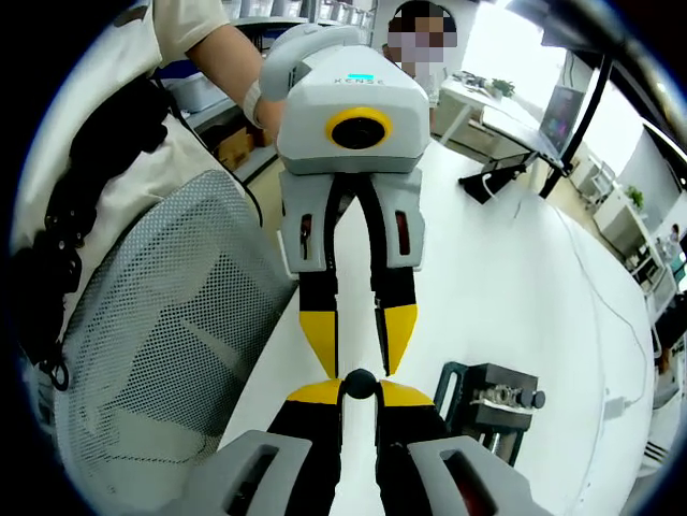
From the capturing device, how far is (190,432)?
0.15 m

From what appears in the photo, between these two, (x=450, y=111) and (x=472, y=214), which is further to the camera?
(x=450, y=111)

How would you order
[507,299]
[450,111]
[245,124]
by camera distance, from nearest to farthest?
[507,299], [245,124], [450,111]

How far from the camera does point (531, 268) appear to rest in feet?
1.00

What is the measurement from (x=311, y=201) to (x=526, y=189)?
0.60 meters

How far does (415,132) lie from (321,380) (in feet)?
0.70

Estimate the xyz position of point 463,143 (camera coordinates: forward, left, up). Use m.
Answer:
(2.334, -1.378, 1.636)

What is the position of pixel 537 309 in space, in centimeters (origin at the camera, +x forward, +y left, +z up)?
(26.3, -27.9, -5.7)

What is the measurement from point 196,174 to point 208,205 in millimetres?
31

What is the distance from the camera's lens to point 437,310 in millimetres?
253

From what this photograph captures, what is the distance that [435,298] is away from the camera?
26.1 cm

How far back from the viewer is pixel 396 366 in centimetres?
12.8

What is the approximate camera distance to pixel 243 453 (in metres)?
0.04

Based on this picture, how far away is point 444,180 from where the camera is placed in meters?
0.40

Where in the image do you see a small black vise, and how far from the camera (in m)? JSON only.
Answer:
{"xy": [485, 406], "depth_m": 0.155}

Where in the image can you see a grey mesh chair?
(162, 344)

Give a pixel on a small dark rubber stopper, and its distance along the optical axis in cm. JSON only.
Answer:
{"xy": [361, 384], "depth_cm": 11.8}

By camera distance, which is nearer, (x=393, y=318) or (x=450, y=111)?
(x=393, y=318)

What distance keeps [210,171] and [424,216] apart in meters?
0.29

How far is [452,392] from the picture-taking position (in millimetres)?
201
